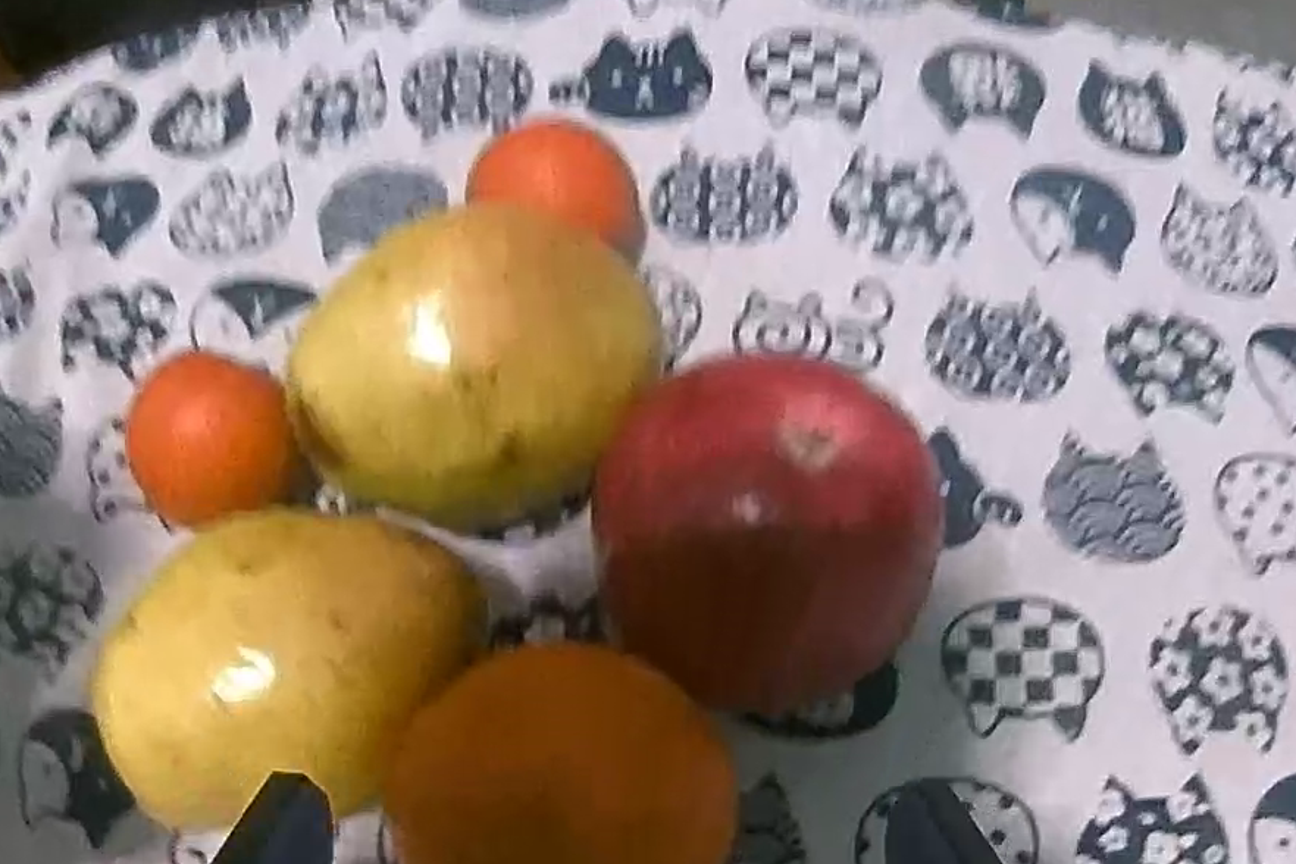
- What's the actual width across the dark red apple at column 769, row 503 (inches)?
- About 2.5 inches.
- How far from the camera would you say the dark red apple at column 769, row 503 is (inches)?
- About 5.9 inches.
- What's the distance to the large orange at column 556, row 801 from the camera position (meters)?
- About 0.140 meters.
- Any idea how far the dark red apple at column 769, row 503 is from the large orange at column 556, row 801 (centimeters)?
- About 6.0 centimeters.
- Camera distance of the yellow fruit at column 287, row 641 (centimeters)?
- About 14.9 centimeters.
